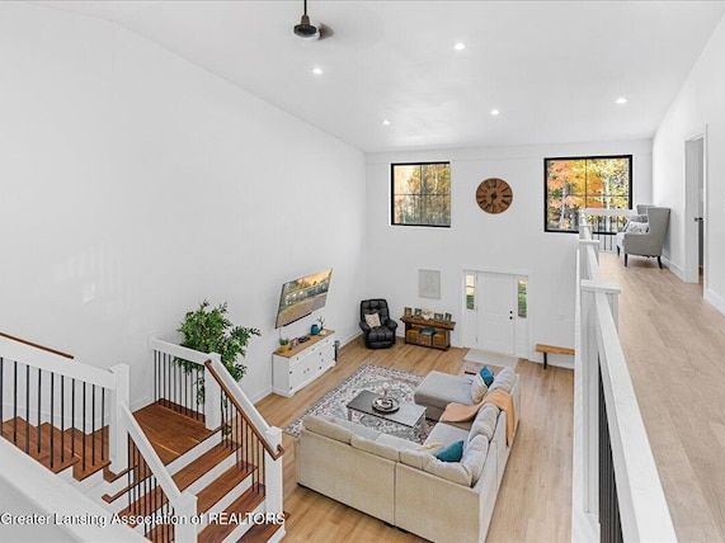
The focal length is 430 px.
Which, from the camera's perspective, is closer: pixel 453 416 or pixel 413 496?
pixel 413 496

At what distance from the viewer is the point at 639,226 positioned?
5741 millimetres

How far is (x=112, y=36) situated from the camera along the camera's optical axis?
15.3ft

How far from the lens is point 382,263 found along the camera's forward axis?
1039 centimetres

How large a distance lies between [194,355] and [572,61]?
17.2 ft

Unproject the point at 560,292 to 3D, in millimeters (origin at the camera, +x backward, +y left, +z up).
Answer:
(-8509, -3921, -415)

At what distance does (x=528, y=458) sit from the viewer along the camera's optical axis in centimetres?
568

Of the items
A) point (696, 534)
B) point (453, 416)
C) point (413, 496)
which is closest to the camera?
point (696, 534)

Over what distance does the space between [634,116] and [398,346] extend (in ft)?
20.4

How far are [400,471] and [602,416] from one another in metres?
2.89

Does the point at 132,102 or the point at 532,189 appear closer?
the point at 132,102

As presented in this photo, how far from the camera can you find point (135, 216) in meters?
5.04

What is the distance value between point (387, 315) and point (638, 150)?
5.95 metres

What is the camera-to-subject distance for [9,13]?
3.88m

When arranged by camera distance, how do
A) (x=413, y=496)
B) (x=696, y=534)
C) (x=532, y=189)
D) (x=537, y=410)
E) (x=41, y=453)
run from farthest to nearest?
1. (x=532, y=189)
2. (x=537, y=410)
3. (x=413, y=496)
4. (x=41, y=453)
5. (x=696, y=534)

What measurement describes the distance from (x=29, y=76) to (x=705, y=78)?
6195 millimetres

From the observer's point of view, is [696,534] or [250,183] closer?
[696,534]

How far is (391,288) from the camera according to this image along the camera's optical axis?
10315 millimetres

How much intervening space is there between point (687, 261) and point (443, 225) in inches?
215

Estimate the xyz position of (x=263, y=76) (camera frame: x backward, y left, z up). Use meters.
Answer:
(-5.83, 1.33, 2.63)

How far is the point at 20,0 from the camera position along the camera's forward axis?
3.95 meters

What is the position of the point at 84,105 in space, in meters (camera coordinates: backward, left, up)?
(-4.48, 2.87, 1.71)

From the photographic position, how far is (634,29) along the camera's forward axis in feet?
12.6
